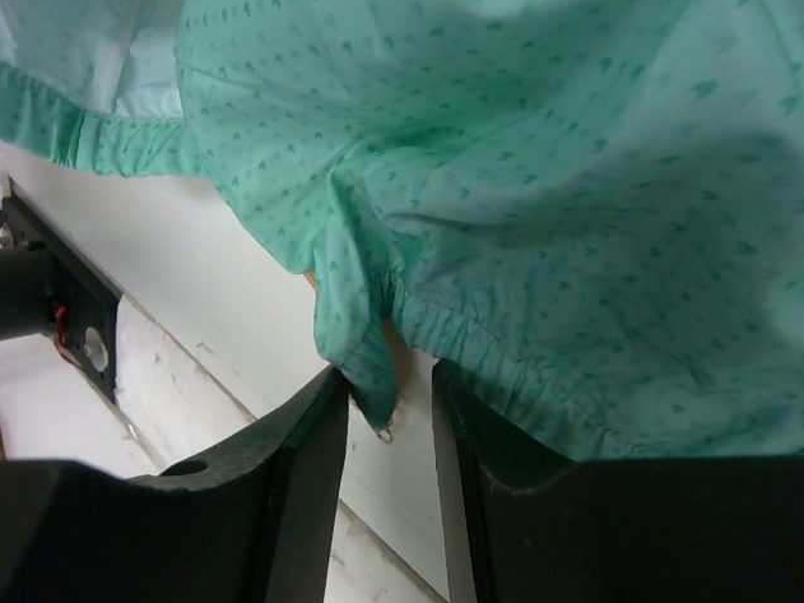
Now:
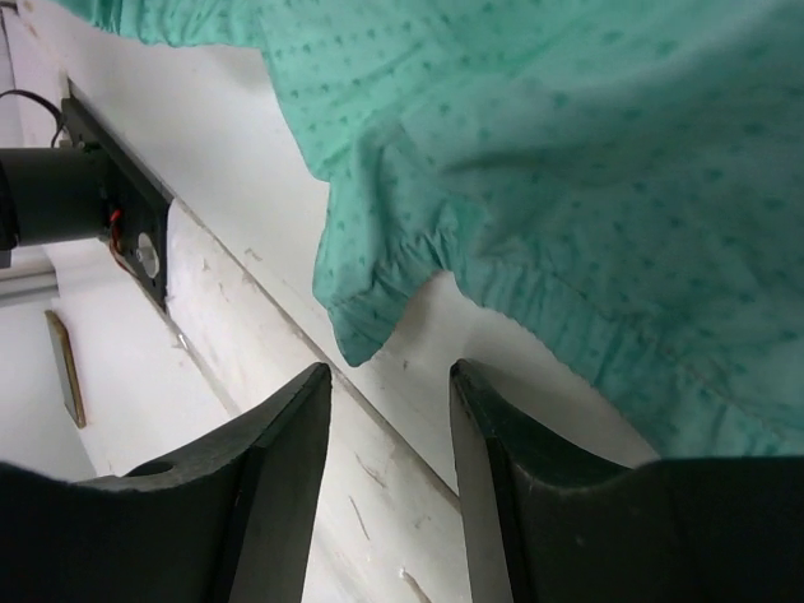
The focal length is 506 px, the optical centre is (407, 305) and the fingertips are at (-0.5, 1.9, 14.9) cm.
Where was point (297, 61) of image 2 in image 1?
[255, 181]
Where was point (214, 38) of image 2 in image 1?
[164, 170]
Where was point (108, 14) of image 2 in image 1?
[66, 152]
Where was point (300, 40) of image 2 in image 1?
[254, 161]
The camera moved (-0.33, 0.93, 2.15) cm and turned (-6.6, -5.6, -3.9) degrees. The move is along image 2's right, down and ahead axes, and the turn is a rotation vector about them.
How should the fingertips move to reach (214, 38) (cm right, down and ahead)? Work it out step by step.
In image 1: (164, 170)
Lens distortion: small
Corrected for the turn = (164, 170) rotated by (6.6, 5.6, 3.9) degrees = (226, 97)
Parallax in y = 97 - 38 = 59 px
Pixels from centre = 97 - 305 = -208 px
Depth = (focal length × move down - pixels from centre × move ahead) / parallax = (506 × 0.93 - (-208) × 2.15) / 59 = (470.58 - (-447.2)) / 59 = 917.78 / 59 = 15.6 cm
Right of the camera = (x - centre x) × depth / focal length = (214 - 407) × 15.6 / 506 = -6.0 cm
Down from the camera = (y - centre y) × depth / focal length = (38 - 305) × 15.6 / 506 = -8.2 cm
From the fingertips = (right, down, depth) - fingertips = (-6.0, -8.2, 15.6) - (-0.5, 1.9, 14.9) = (-5.5, -10.1, 0.7) cm
Between the fingers? no
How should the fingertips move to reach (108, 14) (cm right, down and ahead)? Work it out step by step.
In image 1: (66, 152)
Lens distortion: small
Corrected for the turn = (66, 152) rotated by (6.6, 5.6, 3.9) degrees = (133, 76)
Parallax in y = 76 - 14 = 62 px
Pixels from centre = 76 - 305 = -229 px
Depth = (focal length × move down - pixels from centre × move ahead) / parallax = (506 × 0.93 - (-229) × 2.15) / 62 = (470.58 - (-492.35)) / 62 = 962.93 / 62 = 15.5 cm
Right of the camera ≈ -9.3 cm
Down from the camera ≈ -9.1 cm
From the fingertips = (right, down, depth) - fingertips = (-9.3, -9.1, 15.5) - (-0.5, 1.9, 14.9) = (-8.8, -11.0, 0.6) cm
Between the fingers? no
